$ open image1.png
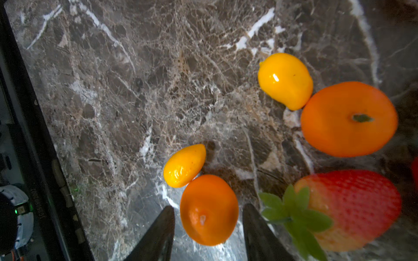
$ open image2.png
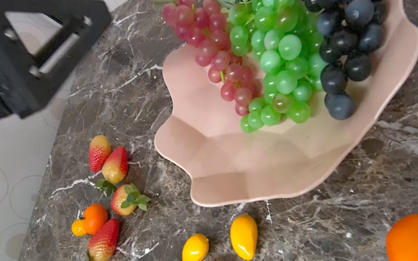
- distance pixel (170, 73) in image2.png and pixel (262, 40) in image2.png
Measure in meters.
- Approximately 0.123 m.
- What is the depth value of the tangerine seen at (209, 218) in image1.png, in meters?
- Depth: 0.087 m.
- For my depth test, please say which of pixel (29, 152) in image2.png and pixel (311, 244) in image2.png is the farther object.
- Pixel (29, 152) in image2.png is deeper.
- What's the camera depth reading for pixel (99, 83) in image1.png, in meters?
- Approximately 0.155 m.
